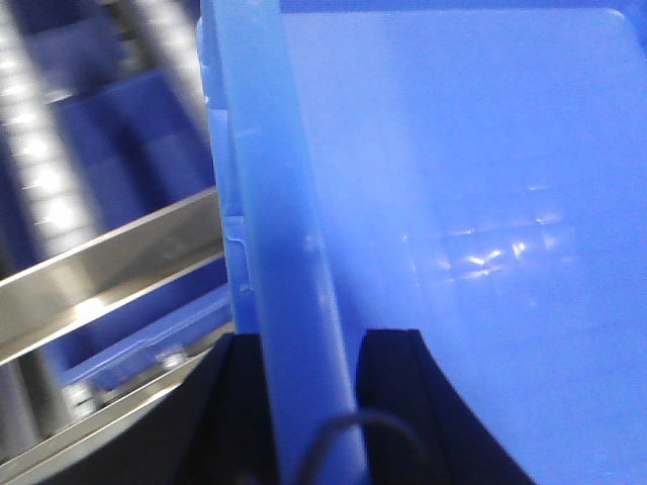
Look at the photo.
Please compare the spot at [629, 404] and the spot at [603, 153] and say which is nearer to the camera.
spot at [629, 404]
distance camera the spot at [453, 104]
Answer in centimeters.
30.9
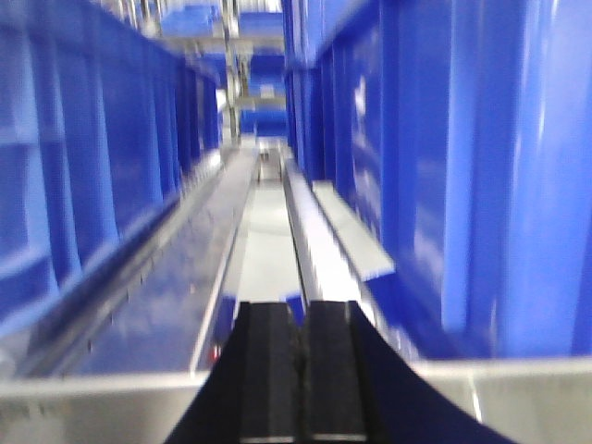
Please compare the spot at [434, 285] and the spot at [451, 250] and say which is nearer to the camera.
spot at [451, 250]
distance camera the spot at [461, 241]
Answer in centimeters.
18.2
